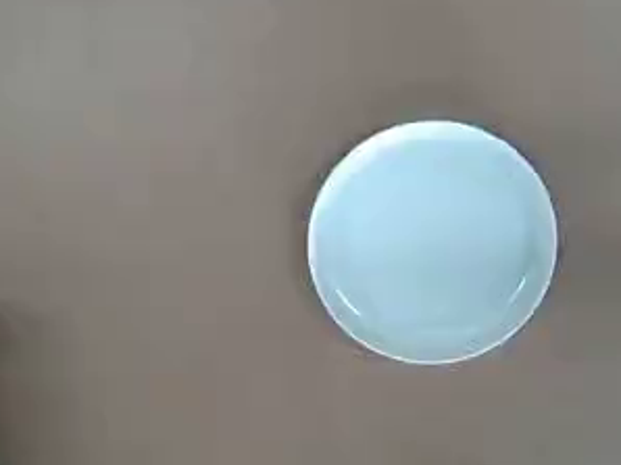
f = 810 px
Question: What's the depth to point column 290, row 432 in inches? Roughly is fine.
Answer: 26 in

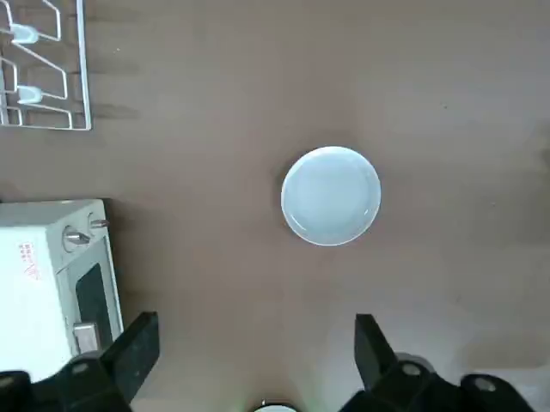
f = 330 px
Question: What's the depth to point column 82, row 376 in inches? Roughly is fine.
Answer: 4 in

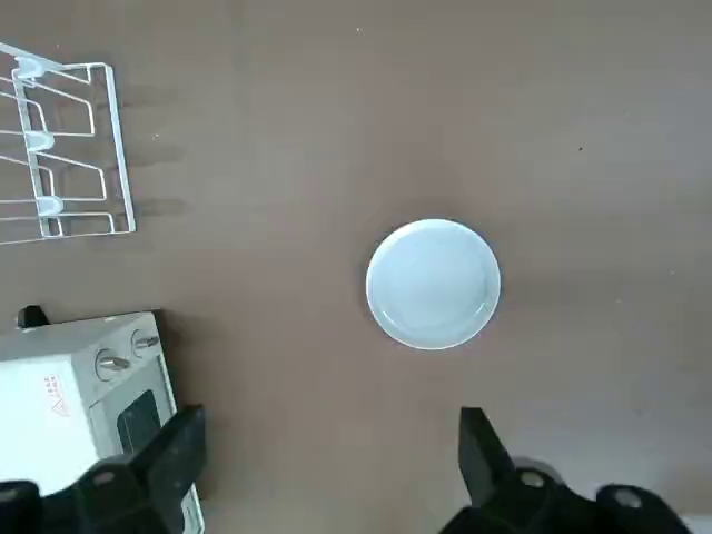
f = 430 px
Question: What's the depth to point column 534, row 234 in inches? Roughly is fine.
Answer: 24 in

